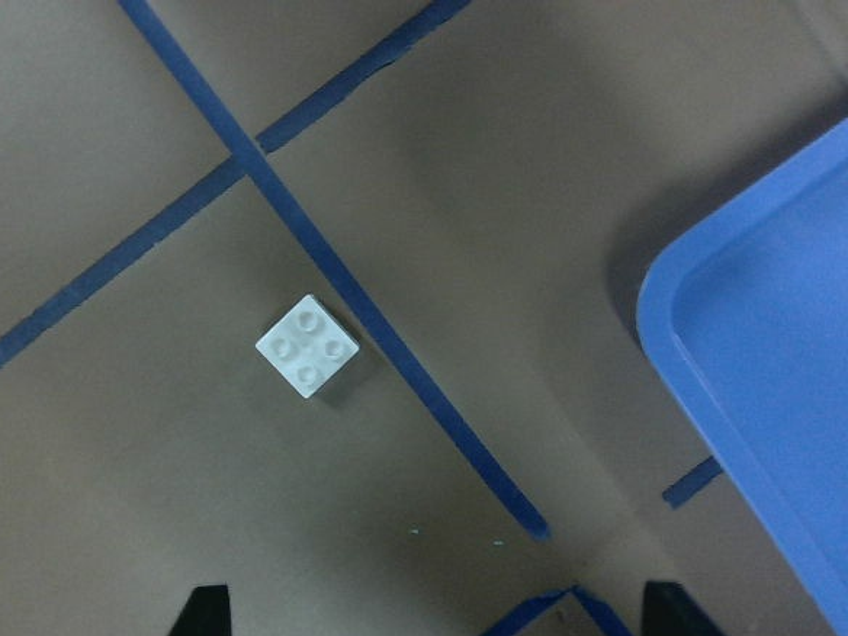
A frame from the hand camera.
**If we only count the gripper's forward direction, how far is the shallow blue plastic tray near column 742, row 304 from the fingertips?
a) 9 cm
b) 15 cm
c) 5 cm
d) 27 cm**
b) 15 cm

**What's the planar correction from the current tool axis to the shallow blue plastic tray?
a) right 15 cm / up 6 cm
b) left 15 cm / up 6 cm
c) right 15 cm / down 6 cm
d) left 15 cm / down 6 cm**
a) right 15 cm / up 6 cm

